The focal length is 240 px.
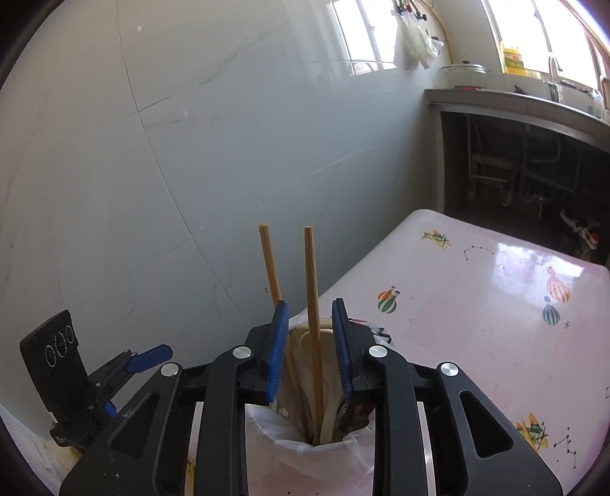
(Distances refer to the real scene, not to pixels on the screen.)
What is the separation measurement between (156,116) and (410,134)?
88.5 cm

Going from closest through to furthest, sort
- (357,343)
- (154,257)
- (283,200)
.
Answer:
(357,343)
(154,257)
(283,200)

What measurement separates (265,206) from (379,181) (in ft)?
1.433

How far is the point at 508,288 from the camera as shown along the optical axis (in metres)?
0.295

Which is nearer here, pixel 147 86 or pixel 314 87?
pixel 147 86

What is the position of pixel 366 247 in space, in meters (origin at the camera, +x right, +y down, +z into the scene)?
(0.205, -0.015, 0.856)

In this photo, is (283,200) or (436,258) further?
(283,200)

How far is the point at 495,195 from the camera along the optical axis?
116.7cm

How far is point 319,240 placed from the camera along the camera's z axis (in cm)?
69.6

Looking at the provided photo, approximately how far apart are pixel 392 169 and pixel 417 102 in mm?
365

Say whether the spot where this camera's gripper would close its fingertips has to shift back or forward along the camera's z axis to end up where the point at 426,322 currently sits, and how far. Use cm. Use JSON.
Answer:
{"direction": "forward", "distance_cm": 18.0}

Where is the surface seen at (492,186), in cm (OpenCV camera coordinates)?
(118.6, -43.1, 116.4)

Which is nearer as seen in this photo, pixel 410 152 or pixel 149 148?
pixel 149 148

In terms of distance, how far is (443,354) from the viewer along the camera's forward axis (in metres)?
0.261

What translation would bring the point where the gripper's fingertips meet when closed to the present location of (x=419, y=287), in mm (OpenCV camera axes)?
(182, 24, 239)

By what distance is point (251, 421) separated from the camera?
0.378 feet

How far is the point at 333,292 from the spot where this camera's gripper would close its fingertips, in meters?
0.294

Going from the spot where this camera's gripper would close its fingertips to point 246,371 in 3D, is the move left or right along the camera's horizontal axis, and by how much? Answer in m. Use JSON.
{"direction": "left", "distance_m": 0.023}

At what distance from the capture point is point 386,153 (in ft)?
2.485

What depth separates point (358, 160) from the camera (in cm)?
68.9

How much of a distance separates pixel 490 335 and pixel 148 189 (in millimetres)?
643

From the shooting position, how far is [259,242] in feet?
1.893

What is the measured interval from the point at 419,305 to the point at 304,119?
0.500 metres

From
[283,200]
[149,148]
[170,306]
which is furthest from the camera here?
[283,200]

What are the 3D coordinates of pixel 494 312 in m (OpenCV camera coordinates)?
(0.286, 0.095, 0.276)

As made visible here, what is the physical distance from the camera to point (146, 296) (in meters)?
0.431

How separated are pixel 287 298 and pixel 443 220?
487 millimetres
